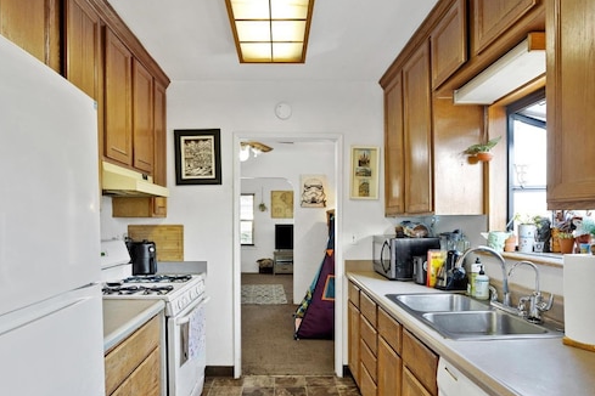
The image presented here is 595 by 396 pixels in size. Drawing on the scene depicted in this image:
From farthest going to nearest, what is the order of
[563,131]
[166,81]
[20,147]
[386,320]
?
[166,81], [386,320], [563,131], [20,147]

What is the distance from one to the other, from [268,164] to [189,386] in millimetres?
4188

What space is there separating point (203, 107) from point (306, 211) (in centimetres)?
293

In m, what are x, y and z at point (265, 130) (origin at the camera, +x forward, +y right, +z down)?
(3.14, -0.27, -0.57)

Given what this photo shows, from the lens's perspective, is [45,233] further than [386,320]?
No

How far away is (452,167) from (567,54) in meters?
1.18

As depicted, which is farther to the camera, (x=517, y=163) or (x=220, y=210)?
(x=220, y=210)

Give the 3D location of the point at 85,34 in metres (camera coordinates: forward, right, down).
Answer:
(1.86, -1.08, -0.83)

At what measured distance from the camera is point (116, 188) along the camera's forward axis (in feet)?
6.32

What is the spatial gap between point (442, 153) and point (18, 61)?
213cm

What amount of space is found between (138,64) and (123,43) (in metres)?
0.24

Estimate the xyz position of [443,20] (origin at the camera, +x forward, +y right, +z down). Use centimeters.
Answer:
(207, 78, -96)

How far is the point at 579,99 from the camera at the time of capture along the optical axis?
3.65 ft

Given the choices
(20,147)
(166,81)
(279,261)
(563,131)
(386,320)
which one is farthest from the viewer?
(279,261)

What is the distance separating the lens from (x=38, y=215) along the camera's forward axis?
767 mm

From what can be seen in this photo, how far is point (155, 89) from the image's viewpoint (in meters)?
2.85

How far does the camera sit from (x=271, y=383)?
2896 mm

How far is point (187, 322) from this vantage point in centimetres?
227

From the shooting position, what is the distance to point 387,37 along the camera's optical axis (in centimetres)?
246

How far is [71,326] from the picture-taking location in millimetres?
869

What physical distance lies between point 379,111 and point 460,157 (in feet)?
3.55

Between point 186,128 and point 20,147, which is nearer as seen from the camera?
point 20,147

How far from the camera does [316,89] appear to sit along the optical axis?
126 inches
